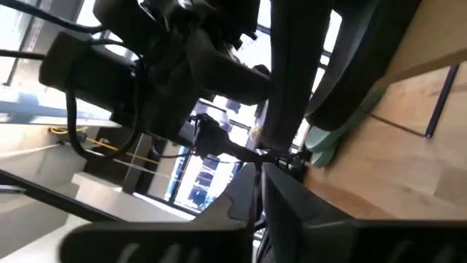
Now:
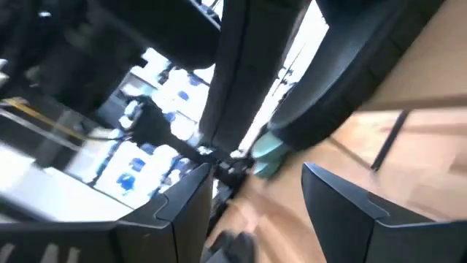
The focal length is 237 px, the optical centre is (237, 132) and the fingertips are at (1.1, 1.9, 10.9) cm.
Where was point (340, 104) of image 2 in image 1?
[359, 81]
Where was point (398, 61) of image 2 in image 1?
[404, 34]
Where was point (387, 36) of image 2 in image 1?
[385, 19]
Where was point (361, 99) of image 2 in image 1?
[379, 75]
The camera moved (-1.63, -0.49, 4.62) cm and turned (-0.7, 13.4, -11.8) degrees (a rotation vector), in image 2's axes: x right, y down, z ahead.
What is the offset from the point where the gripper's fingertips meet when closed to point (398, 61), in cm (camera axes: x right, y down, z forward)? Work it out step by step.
Match in image 1: (404, 34)
Lens distortion: small
Corrected for the turn = (404, 34) rotated by (0.7, -13.4, 11.8) degrees = (346, 70)
Parallax in x = 346 - 398 = -52 px
Pixels from centre = 346 - 237 = 109 px
Depth = (focal length × move right - pixels from centre × move ahead) / parallax = (237 × (-1.63) - 109 × 4.62) / (-52) = (-386.31 - 503.58) / (-52) = -889.89 / (-52) = 17.1 cm
Right of the camera = (x - centre x) × depth / focal length = (398 - 237) × 17.1 / 237 = 11.6 cm
Down from the camera = (y - centre y) × depth / focal length = (61 - 132) × 17.1 / 237 = -5.1 cm
From the fingertips = (right, down, depth) - fingertips = (11.6, -5.1, 17.1) - (1.1, 1.9, 10.9) = (10.5, -7.0, 6.2) cm
Would closing now pinch that exact spot? no
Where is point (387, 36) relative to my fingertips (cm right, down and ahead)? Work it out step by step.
Match in image 1: (385, 19)
Lens distortion: small
Corrected for the turn = (385, 19) rotated by (0.7, -13.4, 11.8) degrees = (335, 52)
Parallax in x = 335 - 387 = -52 px
Pixels from centre = 335 - 237 = 98 px
Depth = (focal length × move right - pixels from centre × move ahead) / parallax = (237 × (-1.63) - 98 × 4.62) / (-52) = (-386.31 - 452.76) / (-52) = -839.07 / (-52) = 16.1 cm
Right of the camera = (x - centre x) × depth / focal length = (387 - 237) × 16.1 / 237 = 10.2 cm
Down from the camera = (y - centre y) × depth / focal length = (36 - 132) × 16.1 / 237 = -6.5 cm
From the fingertips = (right, down, depth) - fingertips = (10.2, -6.5, 16.1) - (1.1, 1.9, 10.9) = (9.1, -8.4, 5.2) cm
Would closing now pinch that exact spot? no
